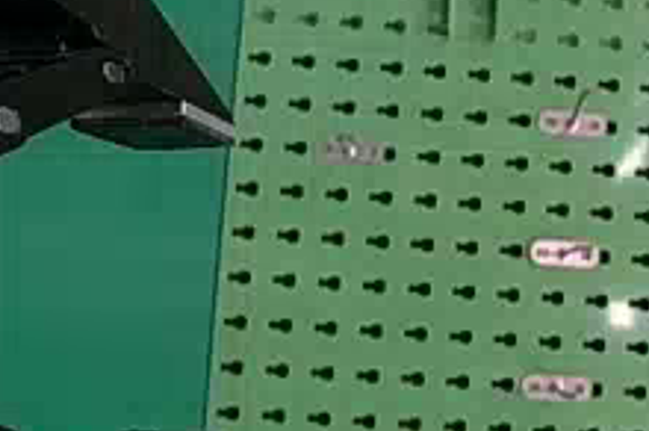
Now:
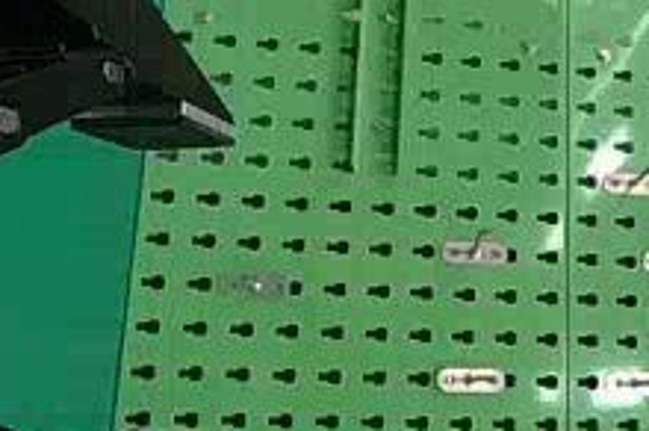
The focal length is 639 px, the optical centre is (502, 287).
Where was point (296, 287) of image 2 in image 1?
[390, 153]
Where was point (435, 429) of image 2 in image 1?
[526, 301]
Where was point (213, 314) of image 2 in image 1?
[309, 177]
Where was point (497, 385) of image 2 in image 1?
[591, 260]
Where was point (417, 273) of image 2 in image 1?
[512, 143]
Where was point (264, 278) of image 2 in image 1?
[358, 143]
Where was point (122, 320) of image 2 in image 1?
[223, 180]
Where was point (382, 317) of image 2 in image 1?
[475, 186]
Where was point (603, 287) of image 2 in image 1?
out of view
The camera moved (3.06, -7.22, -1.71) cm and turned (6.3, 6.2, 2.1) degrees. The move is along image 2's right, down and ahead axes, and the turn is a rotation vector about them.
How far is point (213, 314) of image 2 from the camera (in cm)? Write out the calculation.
In image 1: (309, 177)
Lens distortion: small
Without the rotation = (309, 177) rotated by (-6.3, -6.2, -2.1) degrees = (231, 254)
Disparity in y = 254 - 314 = -60 px
Pixels from centre = 254 - 287 = -33 px
Depth = (focal length * move down - pixels from centre * move ahead) / disparity = (639 * (-7.22) - (-33) * (-1.71)) / (-60) = (-4613.58 - 56.43) / (-60) = -4670.01 / (-60) = 77.8 cm
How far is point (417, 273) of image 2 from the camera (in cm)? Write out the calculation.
In image 1: (512, 143)
Lens distortion: small
Without the rotation = (512, 143) rotated by (-6.3, -6.2, -2.1) degrees = (439, 216)
Disparity in y = 216 - 273 = -57 px
Pixels from centre = 216 - 287 = -71 px
Depth = (focal length * move down - pixels from centre * move ahead) / disparity = (639 * (-7.22) - (-71) * (-1.71)) / (-57) = (-4613.58 - 121.41) / (-57) = -4734.99 / (-57) = 83.1 cm
